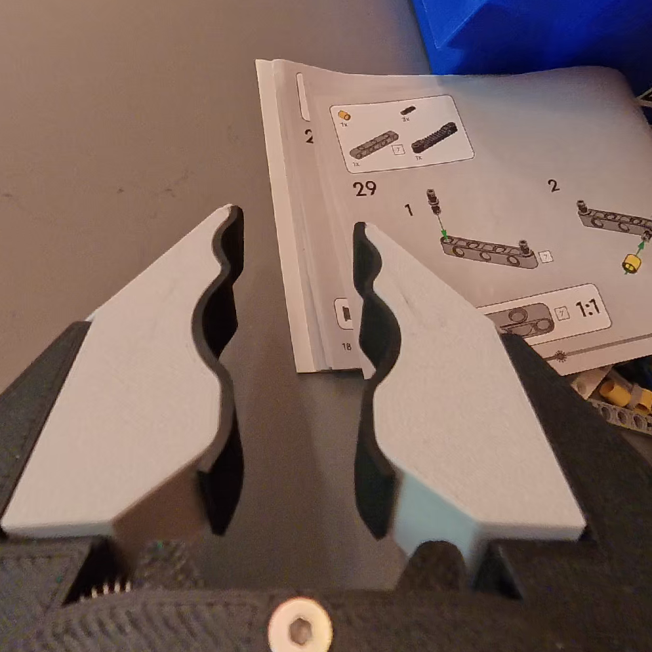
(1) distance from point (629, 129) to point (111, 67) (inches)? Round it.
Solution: 8 in
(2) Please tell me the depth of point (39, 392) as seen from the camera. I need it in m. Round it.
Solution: 0.08 m
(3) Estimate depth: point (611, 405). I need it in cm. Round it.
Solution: 21 cm
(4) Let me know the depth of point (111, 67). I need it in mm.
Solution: 173 mm
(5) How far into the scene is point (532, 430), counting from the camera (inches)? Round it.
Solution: 3 in
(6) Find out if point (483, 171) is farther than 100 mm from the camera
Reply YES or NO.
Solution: YES
